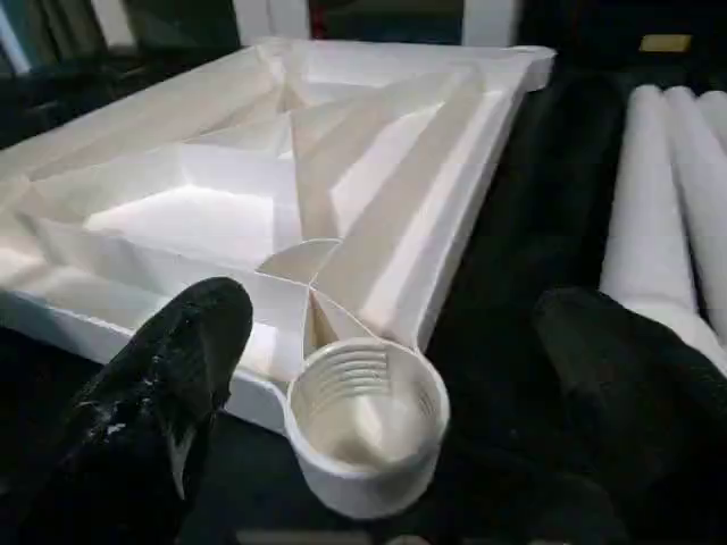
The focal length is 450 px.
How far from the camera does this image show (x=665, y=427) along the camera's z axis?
5.5 centimetres

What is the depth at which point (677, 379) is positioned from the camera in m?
0.057

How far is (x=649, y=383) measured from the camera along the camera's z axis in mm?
59

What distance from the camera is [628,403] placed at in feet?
0.197

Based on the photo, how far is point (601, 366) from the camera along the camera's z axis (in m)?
0.065

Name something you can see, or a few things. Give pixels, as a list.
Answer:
- round threaded socket (366, 422)

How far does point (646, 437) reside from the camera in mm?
57

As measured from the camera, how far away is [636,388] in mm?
60

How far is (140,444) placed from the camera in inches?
2.62
